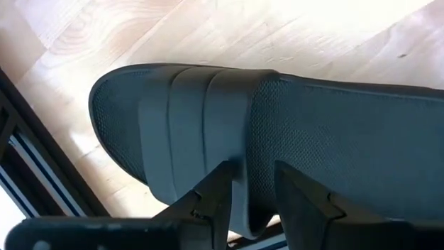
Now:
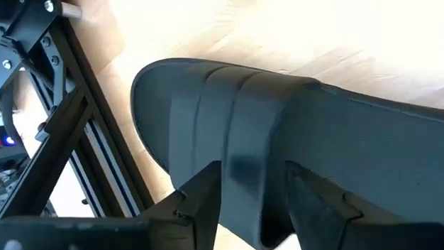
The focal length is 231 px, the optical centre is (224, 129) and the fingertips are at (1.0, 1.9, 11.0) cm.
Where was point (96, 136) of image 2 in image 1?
[25, 147]
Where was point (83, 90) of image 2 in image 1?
[0, 101]
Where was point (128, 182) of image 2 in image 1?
[70, 190]
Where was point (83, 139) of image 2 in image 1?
[9, 151]
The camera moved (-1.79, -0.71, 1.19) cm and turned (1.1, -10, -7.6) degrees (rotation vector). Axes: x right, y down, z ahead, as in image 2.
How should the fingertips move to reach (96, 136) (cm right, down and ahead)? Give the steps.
Same point in image 1: (25, 147)
Lens distortion: small, but the parallax is too slight for a reliable depth
Depth ≈ 21.6 cm
Right of the camera = (x − centre x) × depth ÷ focal length = (96 − 224) × 21.6 ÷ 231 = -12.0 cm
Down from the camera = (y − centre y) × depth ÷ focal length = (136 − 129) × 21.6 ÷ 231 = 0.7 cm
Offset = (right, down, depth) − fingertips = (-12.0, 0.7, 21.6) − (1.0, 1.9, 11.0) = (-13.0, -1.2, 10.6) cm
Is that point where the fingertips would close? no
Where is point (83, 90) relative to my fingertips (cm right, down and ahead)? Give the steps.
Same point in image 1: (0, 101)
Lens distortion: small
With the camera's turn undone = (0, 101) rotated by (-1.1, 10, 7.6) degrees = (72, 86)
Shift in x = 72 − 83 = -11 px
Pixels from centre = 72 − 224 = -152 px
Depth = (focal length × move right − pixels from centre × move ahead) ÷ shift = (231 × (-1.79) − (-152) × 1.19) ÷ (-11) = (-413.49 − (-180.88)) ÷ (-11) = -232.61 ÷ (-11) = 21.1 cm
Right of the camera ≈ -13.1 cm
Down from the camera ≈ -3.6 cm
Offset = (right, down, depth) − fingertips = (-13.1, -3.6, 21.1) − (1.0, 1.9, 11.0) = (-14.1, -5.5, 10.1) cm
Is that point where the fingertips would close? no
